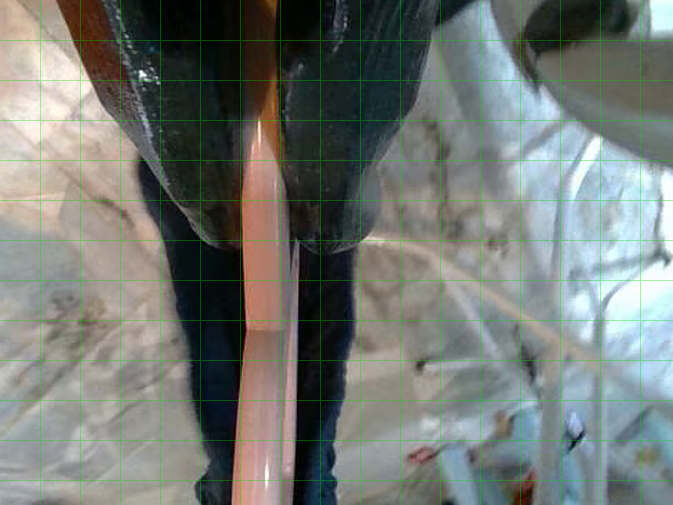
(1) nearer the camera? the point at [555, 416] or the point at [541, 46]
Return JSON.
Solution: {"answer": "point at [541, 46]"}
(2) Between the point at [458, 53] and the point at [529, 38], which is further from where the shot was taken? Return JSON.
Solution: {"answer": "point at [458, 53]"}
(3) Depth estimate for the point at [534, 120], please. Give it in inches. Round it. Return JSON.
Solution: {"answer_in": 38}
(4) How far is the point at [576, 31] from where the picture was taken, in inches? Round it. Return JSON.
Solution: {"answer_in": 18}
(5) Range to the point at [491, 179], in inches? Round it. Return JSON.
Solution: {"answer_in": 40}
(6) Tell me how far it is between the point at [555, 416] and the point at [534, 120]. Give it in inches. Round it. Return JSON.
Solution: {"answer_in": 19}
